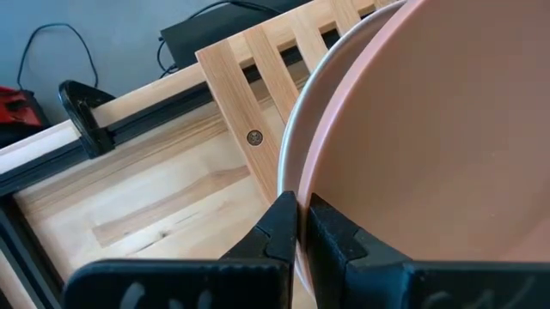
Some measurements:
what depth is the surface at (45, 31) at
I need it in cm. Looks like 104.1 centimetres.
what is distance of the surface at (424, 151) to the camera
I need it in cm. Roughly 11.7 centimetres.
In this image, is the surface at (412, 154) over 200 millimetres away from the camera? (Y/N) N
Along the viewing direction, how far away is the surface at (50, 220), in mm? Its depth is about 296 millimetres.
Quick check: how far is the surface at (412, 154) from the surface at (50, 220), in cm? I'd say 35.7 centimetres.
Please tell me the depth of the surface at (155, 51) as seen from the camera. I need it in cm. Around 109.9 centimetres.
